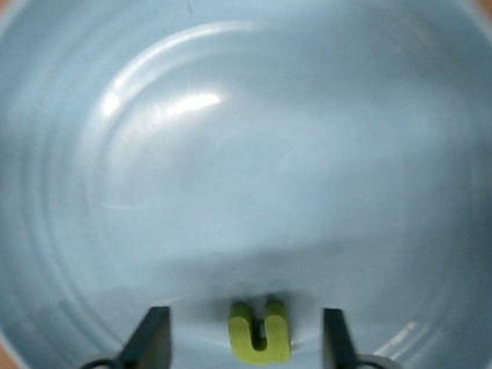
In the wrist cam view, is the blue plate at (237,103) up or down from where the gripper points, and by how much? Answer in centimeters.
You need 9 cm up.
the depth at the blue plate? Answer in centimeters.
16 cm, roughly.
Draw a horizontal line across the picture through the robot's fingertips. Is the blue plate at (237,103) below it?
No.
